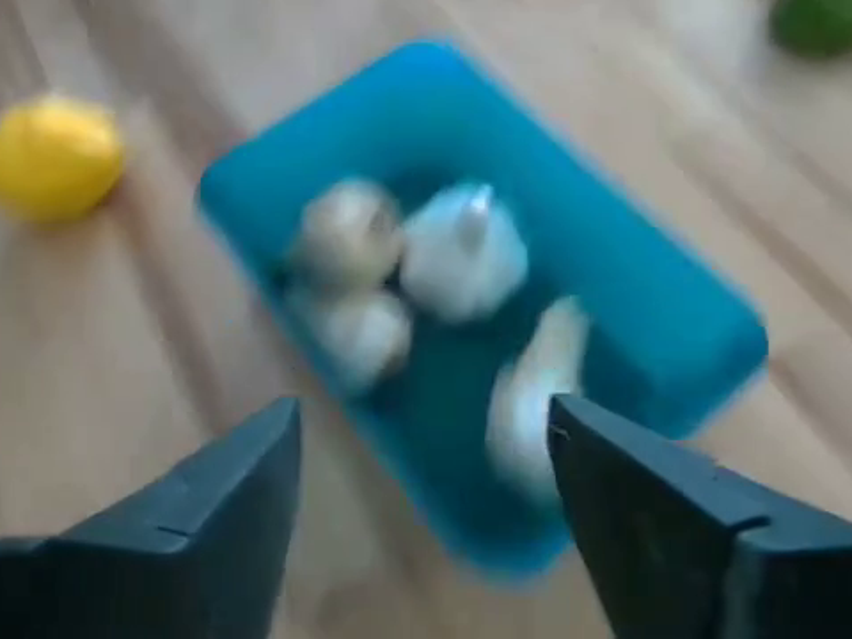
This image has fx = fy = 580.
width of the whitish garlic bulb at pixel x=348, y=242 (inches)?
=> 1.6
